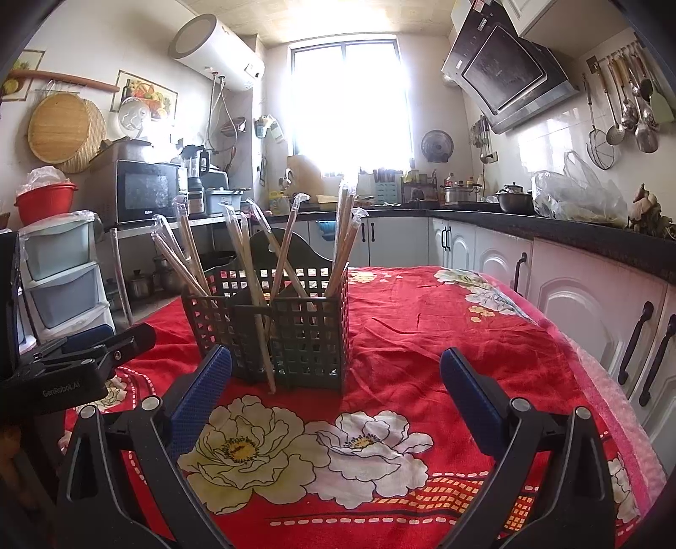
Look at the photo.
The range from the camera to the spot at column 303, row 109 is 2.2 meters.
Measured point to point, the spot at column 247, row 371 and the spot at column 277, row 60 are 3.0 meters apart.
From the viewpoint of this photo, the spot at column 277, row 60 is 1.9 meters away.
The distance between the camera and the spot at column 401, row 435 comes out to 0.2 meters.
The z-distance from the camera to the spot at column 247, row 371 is 0.3 meters.
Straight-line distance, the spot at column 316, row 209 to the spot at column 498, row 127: 1.6 meters.
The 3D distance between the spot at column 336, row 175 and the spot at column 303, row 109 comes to 0.8 meters.
